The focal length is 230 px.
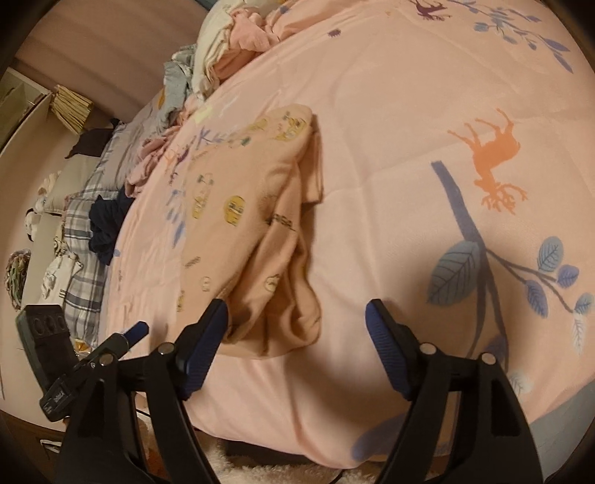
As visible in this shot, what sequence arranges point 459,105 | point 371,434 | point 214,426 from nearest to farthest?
point 371,434 < point 459,105 < point 214,426

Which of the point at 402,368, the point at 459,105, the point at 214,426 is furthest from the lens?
the point at 214,426

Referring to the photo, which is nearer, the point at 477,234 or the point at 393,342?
the point at 393,342

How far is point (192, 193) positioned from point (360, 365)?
236 mm

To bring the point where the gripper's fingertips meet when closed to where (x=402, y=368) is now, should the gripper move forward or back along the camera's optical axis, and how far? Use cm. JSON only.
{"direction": "back", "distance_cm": 6.3}

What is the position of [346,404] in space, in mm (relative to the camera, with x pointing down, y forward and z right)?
(95, 109, 29)

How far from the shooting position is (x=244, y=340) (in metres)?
0.140

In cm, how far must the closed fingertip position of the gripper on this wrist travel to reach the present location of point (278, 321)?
2.2

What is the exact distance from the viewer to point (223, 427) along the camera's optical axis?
5.89 inches

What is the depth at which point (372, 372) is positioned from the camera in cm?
10.8

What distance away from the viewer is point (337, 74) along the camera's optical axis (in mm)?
217

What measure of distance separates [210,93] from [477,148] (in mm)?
590

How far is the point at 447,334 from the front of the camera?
0.092m

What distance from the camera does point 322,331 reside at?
13.5 centimetres

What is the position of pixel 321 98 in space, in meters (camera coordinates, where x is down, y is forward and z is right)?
(-0.160, 0.216, 0.026)

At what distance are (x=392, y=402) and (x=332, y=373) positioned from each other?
41mm

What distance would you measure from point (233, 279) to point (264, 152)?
0.103 m

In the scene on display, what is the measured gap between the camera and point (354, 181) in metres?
0.158

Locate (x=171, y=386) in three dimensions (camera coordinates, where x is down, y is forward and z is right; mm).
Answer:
(43, 52, -38)

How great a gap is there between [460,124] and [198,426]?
0.356m

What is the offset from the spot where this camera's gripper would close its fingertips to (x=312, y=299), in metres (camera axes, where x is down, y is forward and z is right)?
(-0.001, 0.015, 0.009)

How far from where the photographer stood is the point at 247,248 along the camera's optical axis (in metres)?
0.152

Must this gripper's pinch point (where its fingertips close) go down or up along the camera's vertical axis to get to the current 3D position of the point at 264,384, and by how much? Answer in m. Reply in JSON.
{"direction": "down", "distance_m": 0.066}

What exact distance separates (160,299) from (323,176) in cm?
27.4

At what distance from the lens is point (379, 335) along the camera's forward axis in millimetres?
92

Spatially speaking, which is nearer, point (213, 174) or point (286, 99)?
point (213, 174)

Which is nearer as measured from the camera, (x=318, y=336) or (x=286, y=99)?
(x=318, y=336)
